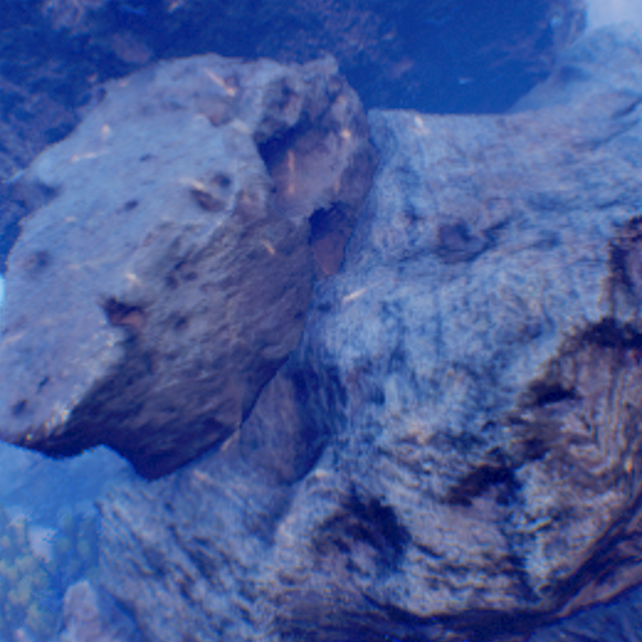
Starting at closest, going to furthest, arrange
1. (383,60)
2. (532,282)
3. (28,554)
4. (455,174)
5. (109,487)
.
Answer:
(532,282) → (109,487) → (455,174) → (383,60) → (28,554)

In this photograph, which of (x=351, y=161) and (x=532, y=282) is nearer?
(x=532, y=282)

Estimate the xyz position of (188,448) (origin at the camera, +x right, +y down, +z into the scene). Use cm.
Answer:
(-85, 80, 521)

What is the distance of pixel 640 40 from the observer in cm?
772

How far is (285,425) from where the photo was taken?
5.38 metres

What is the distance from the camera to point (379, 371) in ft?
15.7

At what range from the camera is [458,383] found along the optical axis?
170 inches

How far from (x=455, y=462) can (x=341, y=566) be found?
3.05 ft

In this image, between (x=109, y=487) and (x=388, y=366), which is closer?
(x=388, y=366)

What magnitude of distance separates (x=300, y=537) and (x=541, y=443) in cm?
150

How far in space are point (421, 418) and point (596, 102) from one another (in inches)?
168

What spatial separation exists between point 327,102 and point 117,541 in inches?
146

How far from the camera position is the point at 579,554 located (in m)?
4.12

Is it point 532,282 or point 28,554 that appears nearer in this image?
point 532,282

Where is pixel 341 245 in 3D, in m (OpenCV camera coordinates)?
(0.18, -0.65, 6.53)

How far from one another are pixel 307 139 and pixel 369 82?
1704 millimetres

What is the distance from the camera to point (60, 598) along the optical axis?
683 cm

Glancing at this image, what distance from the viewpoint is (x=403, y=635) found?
15.0ft

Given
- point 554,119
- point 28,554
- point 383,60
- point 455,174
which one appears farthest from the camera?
point 28,554

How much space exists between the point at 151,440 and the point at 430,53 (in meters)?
5.26

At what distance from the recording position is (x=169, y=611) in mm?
5114

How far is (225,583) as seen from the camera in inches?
190

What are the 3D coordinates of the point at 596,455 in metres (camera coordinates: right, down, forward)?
(1.44, 0.69, 4.15)
